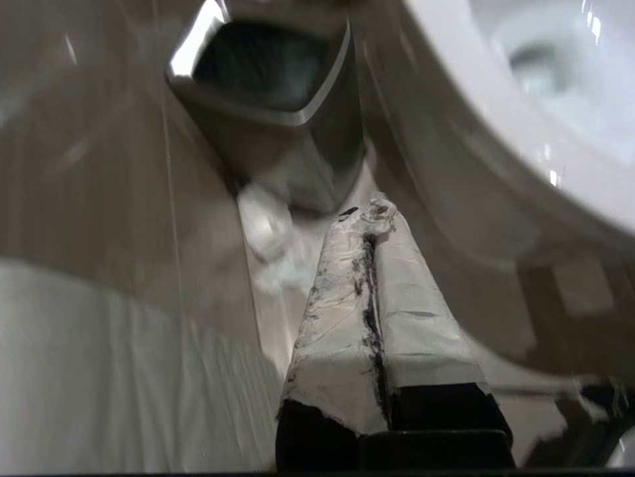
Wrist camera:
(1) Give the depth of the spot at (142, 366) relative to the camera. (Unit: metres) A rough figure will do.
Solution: I'd say 0.20 metres.
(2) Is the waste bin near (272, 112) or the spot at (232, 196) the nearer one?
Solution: The waste bin near (272, 112) is nearer the lens.
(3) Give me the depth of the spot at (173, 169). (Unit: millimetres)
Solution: About 566 millimetres from the camera.
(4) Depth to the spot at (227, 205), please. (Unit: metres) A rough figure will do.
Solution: Around 0.76 metres.
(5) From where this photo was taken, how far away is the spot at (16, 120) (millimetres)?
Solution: Around 313 millimetres.
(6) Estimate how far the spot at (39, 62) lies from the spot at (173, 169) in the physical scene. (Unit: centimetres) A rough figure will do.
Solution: Just about 22 centimetres.
